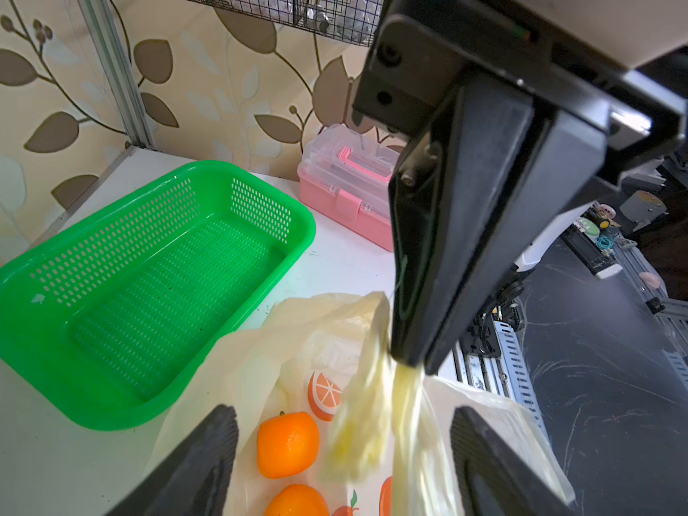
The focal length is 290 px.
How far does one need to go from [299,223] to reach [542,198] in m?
0.431

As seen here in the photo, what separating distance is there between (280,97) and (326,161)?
0.186 metres

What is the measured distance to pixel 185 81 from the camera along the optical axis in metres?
0.617

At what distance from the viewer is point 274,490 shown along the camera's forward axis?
33.8 cm

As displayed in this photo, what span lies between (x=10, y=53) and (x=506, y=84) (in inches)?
26.26

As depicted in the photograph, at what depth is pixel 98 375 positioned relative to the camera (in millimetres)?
374

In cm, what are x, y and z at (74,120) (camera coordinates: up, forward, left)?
(23.8, 53.2, 49.8)

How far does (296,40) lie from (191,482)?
64.9 cm

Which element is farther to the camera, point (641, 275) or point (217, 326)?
point (641, 275)

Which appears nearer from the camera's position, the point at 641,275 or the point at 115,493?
the point at 115,493

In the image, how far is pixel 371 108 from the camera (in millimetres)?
125

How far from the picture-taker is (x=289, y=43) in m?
0.551

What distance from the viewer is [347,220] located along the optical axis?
0.596 m

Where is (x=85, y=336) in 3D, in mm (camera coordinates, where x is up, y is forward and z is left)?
(-102, 401, 359)

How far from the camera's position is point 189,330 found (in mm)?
432

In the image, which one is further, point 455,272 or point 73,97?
point 73,97

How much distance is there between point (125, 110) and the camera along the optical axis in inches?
25.10
